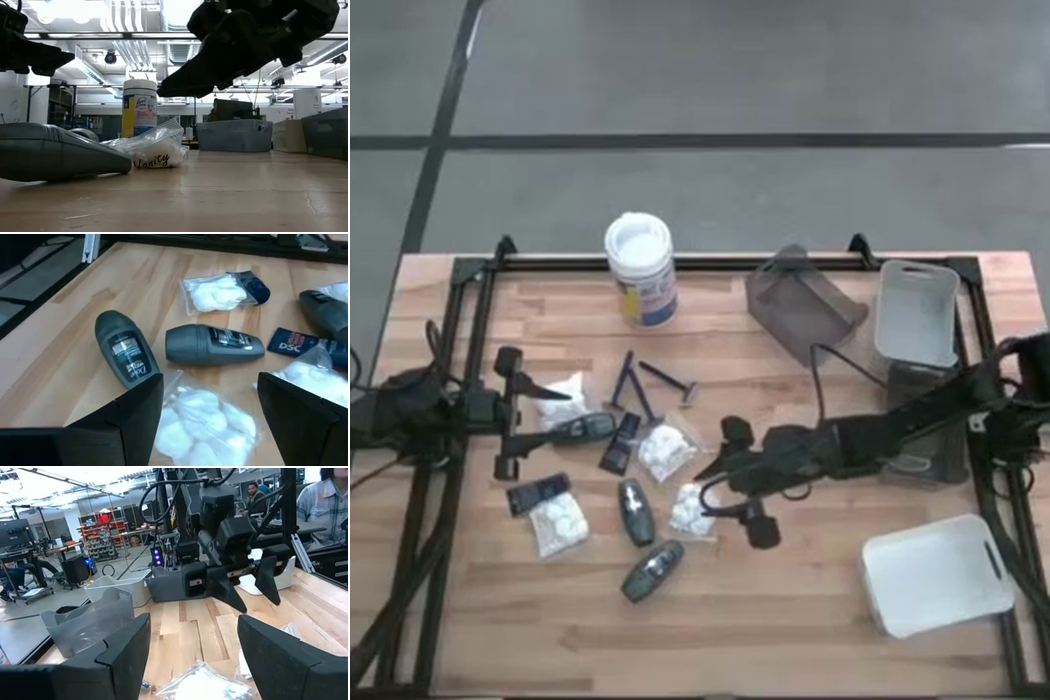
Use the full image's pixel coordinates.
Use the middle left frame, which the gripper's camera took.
What move in the gripper's own frame would carry the fingertips to the white packet located at x=207, y=418?
[A] left 0.000 m, then down 0.066 m, then forward 0.055 m
[B] left 0.000 m, then up 0.066 m, then forward 0.055 m
Answer:
A
